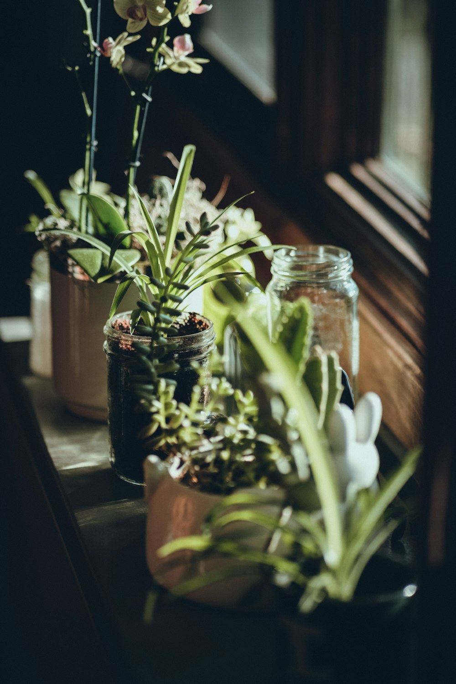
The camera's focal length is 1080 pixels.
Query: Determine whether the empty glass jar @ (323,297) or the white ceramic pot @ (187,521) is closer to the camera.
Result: The white ceramic pot
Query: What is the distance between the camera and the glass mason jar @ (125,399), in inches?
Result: 32.0 in
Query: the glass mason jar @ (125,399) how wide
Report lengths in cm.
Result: 7.5 cm
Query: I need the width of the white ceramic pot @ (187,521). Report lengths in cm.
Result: 10.1 cm
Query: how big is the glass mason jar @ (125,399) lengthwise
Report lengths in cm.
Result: 13.0 cm
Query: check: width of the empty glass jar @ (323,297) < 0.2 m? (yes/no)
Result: Yes
